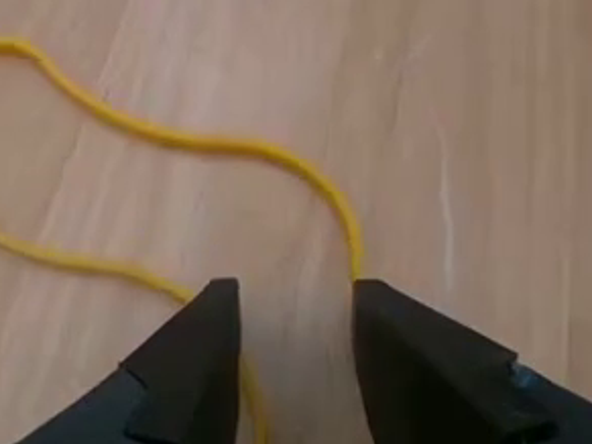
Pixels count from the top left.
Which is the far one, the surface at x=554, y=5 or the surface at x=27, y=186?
the surface at x=554, y=5
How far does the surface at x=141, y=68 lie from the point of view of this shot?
128 mm
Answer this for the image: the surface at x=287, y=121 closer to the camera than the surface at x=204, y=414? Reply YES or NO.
NO
